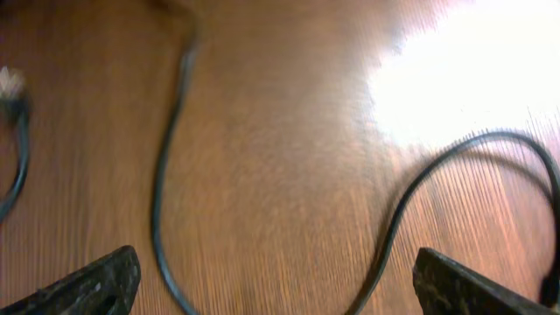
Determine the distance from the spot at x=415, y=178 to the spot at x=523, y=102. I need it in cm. roughly 9.7 centimeters
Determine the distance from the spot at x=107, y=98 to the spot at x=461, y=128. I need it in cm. roughly 26.3 centimeters
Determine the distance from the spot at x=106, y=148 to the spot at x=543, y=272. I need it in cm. roughly 31.3 centimeters
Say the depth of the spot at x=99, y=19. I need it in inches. roughly 8.9 inches
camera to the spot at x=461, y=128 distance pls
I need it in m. roughly 0.201 meters
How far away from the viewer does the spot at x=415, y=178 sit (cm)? roughly 19.7 centimeters
